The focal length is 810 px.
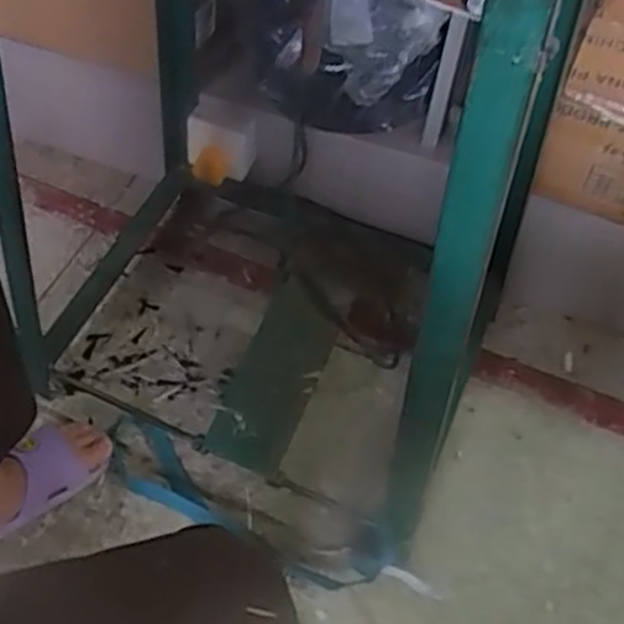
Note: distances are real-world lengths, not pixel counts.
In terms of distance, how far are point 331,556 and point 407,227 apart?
0.468 metres

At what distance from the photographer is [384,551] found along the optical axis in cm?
96.7

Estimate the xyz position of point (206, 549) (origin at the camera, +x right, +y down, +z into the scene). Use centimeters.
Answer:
(-6.5, 14.1, 50.2)

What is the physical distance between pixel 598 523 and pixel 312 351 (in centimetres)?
37.6

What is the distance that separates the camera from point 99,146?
128.3 cm

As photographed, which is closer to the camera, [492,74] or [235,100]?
[492,74]

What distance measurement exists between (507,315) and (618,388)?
165 millimetres

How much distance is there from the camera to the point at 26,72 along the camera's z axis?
121.3cm

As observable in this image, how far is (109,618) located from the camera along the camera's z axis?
43.6 centimetres

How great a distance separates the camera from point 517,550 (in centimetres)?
100.6

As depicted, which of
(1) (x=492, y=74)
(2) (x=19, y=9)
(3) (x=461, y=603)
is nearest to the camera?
(1) (x=492, y=74)

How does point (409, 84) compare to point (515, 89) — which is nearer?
point (515, 89)

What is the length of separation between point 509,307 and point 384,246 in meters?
0.187

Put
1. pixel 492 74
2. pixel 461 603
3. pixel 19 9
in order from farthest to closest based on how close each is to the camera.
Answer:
1. pixel 19 9
2. pixel 461 603
3. pixel 492 74

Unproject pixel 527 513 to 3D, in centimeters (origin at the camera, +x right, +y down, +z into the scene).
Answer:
(24.4, 23.2, 103.8)

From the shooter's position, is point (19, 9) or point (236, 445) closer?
point (236, 445)

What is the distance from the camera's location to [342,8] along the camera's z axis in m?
0.974

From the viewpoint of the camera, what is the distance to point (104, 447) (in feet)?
3.331

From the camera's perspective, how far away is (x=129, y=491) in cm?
100.6

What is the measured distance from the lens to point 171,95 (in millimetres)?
1126

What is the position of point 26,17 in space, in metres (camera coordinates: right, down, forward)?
(-0.421, -0.435, 1.122)

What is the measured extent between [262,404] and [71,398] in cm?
26.6

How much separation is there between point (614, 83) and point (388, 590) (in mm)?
590
